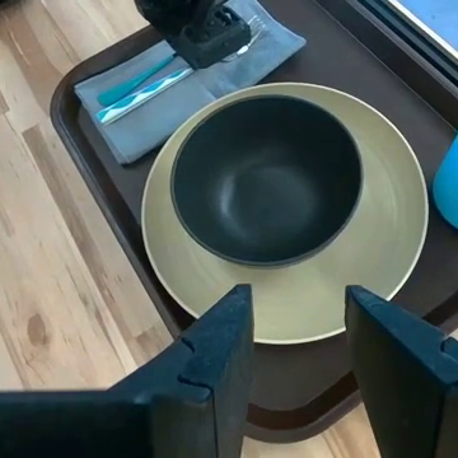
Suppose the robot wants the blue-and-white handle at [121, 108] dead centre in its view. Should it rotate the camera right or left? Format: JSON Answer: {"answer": "left"}
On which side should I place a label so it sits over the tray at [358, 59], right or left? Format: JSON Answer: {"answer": "right"}
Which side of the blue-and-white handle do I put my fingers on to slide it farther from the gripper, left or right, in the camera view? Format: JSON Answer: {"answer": "right"}
